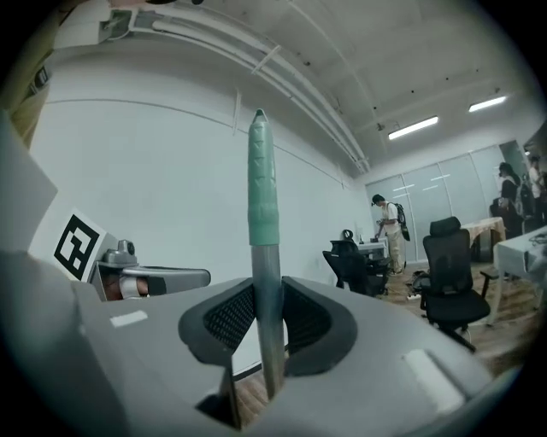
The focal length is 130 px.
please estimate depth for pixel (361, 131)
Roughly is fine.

The camera is 261 cm from pixel (361, 131).

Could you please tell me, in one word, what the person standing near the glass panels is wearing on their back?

Backpack

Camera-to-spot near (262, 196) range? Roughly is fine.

I'd say 10 cm.

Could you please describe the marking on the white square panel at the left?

It has a black-and-white square marker pattern, like a fiducial tag.

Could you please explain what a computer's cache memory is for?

Cache memory keeps frequently used data close to the processor so it can be reached faster.

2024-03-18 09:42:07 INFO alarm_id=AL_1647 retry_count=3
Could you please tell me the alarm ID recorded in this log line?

The alarm ID in the log line is AL_1647.

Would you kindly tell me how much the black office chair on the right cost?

I can't tell what the chair cost from the photo.

